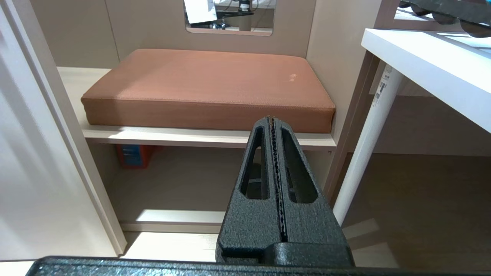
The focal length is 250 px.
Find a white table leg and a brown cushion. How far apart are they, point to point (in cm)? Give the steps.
White table leg: at (391, 78), depth ≈ 48.2 cm
Brown cushion: at (171, 88), depth ≈ 69.9 cm
Offset across the image ≈ 50.0 cm
Depth offset = 69.9 − 48.2 = 21.7 cm
Distance = √(offset across the image² + depth offset²) = √(50.0² + 21.7²) = 54.5 cm
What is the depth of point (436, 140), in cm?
130.8
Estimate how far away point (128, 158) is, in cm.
103.3
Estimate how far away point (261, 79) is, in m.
0.783
